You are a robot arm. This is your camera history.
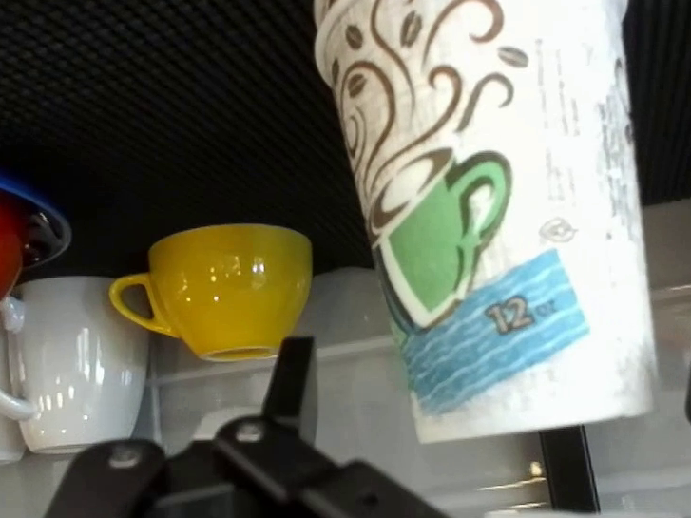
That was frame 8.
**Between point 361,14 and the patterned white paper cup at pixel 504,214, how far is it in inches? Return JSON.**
{"result_in": 2.5}

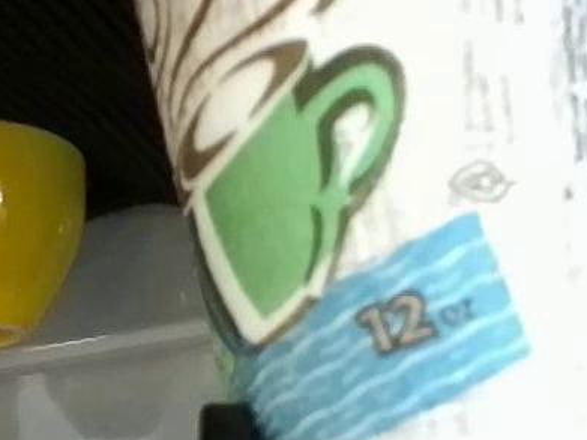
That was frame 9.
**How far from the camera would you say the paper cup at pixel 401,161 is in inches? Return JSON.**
{"result_in": 5.6}

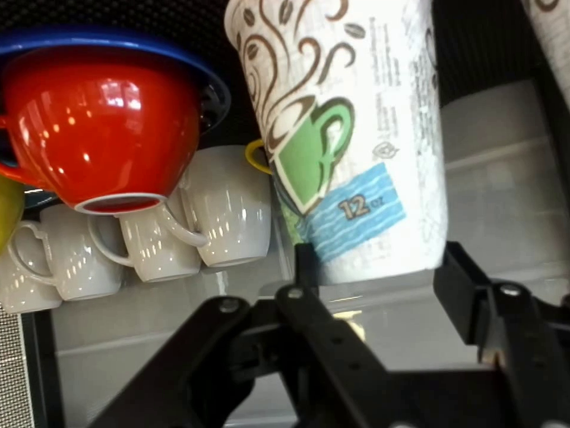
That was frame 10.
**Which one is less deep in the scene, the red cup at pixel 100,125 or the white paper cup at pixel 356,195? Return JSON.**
{"result": "white paper cup"}

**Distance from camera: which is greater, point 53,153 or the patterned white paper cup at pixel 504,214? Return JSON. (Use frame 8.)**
{"result": "point 53,153"}

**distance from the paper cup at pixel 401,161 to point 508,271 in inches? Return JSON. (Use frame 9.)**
{"result_in": 0.8}

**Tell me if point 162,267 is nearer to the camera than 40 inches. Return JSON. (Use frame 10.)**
{"result": true}

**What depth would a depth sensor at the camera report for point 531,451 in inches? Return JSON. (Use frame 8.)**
{"result_in": 16.0}

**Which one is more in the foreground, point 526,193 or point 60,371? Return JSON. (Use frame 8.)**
{"result": "point 526,193"}

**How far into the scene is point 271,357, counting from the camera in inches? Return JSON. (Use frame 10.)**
{"result_in": 4.7}

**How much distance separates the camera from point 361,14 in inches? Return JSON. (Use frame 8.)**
{"result_in": 6.9}

